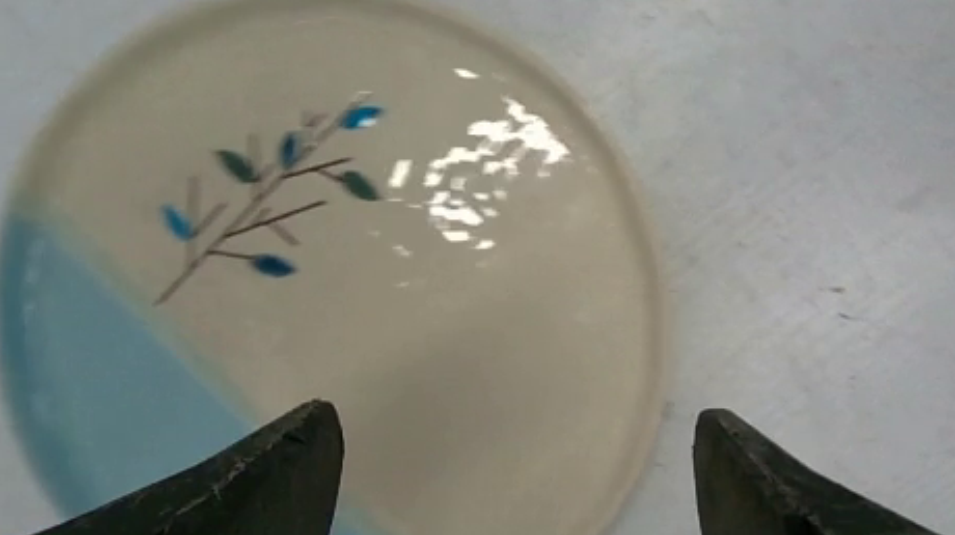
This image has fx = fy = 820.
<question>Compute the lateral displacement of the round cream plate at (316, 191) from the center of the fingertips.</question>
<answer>Left: 6.7cm.</answer>
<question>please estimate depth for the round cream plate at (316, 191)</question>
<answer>25.7cm.</answer>
